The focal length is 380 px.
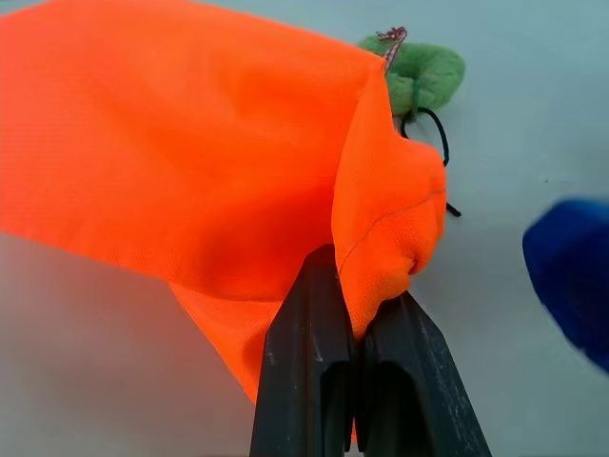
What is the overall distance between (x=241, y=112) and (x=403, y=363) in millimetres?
76

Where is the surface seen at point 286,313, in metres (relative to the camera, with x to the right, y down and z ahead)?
(-0.003, 0.015, 0.065)

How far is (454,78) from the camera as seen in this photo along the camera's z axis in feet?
0.691

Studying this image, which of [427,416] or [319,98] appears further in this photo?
[319,98]

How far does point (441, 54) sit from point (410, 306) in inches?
7.76

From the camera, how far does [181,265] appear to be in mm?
90

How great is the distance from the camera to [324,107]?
0.306 ft

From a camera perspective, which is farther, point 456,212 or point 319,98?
point 456,212

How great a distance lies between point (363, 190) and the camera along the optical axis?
0.230 ft

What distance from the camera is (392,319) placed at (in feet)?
0.212

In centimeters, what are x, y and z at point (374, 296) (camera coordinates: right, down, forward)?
(1.2, 1.2, 6.5)

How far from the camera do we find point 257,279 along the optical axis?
0.092 m

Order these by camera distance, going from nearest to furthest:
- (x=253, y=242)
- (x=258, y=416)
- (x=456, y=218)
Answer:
(x=258, y=416) < (x=253, y=242) < (x=456, y=218)

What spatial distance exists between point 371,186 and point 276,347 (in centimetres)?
3.4

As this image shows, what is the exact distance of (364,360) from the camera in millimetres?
64

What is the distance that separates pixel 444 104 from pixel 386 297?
182 millimetres

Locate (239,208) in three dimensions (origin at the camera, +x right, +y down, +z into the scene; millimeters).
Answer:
(-16, -5, 93)

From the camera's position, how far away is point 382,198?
0.233 feet

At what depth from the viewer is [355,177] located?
0.235 feet

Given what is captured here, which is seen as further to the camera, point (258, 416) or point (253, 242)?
point (253, 242)

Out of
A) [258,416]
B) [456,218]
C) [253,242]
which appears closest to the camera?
[258,416]
